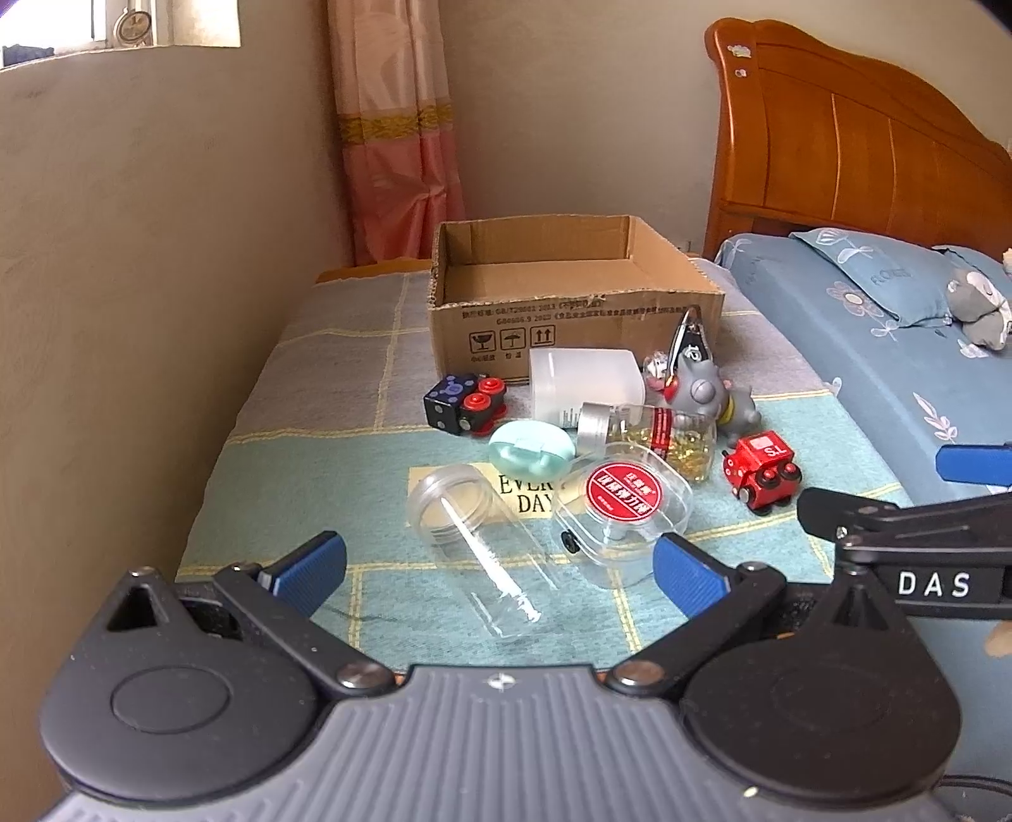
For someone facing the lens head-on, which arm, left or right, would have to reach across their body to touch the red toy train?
Right
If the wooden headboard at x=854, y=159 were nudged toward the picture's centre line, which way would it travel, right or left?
Left
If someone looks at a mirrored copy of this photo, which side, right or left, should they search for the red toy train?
Left
